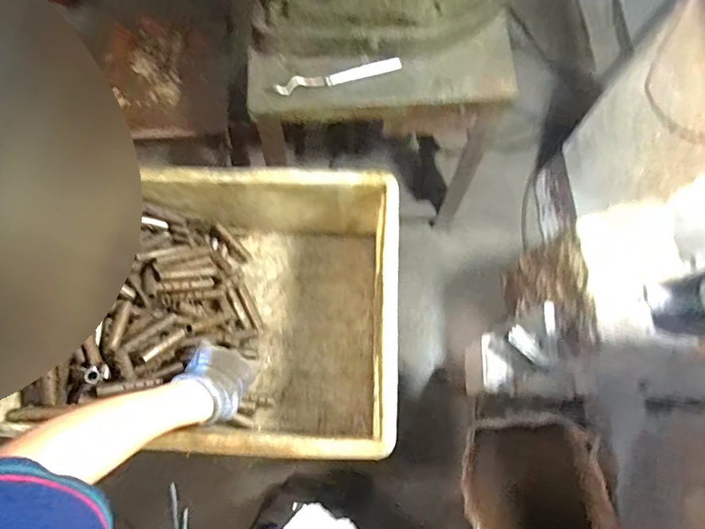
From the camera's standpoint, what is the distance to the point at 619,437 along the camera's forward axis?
57.5 centimetres

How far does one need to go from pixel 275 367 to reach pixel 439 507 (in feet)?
2.666

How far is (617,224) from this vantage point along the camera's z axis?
0.815 meters

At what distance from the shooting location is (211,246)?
728 mm

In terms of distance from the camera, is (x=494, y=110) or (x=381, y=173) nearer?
(x=381, y=173)

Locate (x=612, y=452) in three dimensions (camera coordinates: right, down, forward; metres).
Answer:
(0.305, 0.223, 0.576)

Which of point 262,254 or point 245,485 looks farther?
point 245,485

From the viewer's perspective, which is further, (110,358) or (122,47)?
(122,47)

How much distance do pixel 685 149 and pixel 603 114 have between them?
25.7cm

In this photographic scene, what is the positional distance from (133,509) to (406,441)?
73.9 centimetres

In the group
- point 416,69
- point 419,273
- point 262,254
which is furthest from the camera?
point 419,273

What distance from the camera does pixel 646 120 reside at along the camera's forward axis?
99.2 cm

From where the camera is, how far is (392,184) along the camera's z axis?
606mm

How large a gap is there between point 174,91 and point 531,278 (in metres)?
0.938

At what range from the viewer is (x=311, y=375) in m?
0.684

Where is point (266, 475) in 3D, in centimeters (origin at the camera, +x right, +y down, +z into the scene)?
(-23.9, 58.2, 126.4)

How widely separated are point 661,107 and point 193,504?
1398 millimetres

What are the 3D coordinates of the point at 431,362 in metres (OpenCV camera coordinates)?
(0.216, 0.276, 1.332)

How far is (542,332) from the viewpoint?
70.7 centimetres

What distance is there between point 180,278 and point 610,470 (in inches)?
23.44

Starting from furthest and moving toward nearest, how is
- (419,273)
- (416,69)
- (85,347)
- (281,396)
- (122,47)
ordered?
(419,273)
(122,47)
(416,69)
(281,396)
(85,347)

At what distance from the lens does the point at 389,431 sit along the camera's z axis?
19.95 inches

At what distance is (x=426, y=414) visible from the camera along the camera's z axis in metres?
1.313
